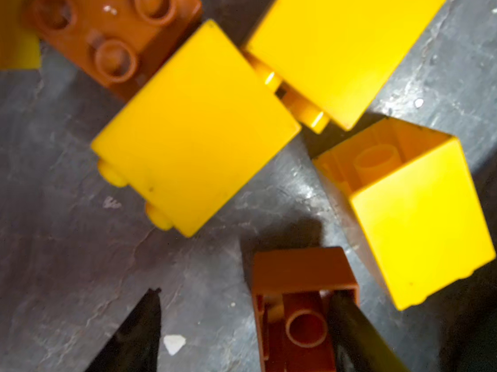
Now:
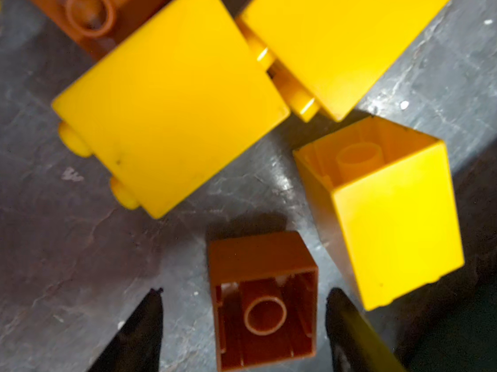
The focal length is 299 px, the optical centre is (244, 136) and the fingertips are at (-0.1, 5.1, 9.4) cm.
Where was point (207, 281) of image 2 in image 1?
[245, 292]
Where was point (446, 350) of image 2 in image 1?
[491, 345]
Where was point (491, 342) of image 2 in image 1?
out of view
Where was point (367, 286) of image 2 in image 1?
[396, 285]
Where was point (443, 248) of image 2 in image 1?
[472, 243]
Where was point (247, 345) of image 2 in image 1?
[290, 355]
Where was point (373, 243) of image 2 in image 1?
[398, 243]
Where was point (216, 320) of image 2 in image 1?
[258, 330]
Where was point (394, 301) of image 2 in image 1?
[428, 299]
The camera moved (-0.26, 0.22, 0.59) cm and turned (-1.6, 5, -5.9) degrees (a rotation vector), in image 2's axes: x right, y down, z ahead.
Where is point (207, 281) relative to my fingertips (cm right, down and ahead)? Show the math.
In image 1: (245, 292)
Lens distortion: small
With the camera's turn undone = (245, 292) rotated by (1.6, -5, 5.9) degrees = (204, 280)
Shift in x = 204 - 207 = -3 px, too small to triangulate
Depth by eye ~ 11.1 cm
Right of the camera ~ -1.4 cm
Down from the camera ~ 5.0 cm
Offset = (right, down, depth) - fingertips = (-1.4, 5.0, 11.1) - (-0.1, 5.1, 9.4) = (-1.3, -0.1, 1.7) cm
Between the fingers? no
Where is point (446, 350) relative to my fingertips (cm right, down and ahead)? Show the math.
In image 1: (491, 345)
Lens distortion: small, but non-square pixels can throw off triangulation
Depth by eye ~ 12.1 cm
Right of the camera ~ 8.2 cm
Down from the camera ~ 8.1 cm
Offset = (right, down, depth) - fingertips = (8.2, 8.1, 12.1) - (-0.1, 5.1, 9.4) = (8.3, 3.0, 2.7) cm
Between the fingers? no
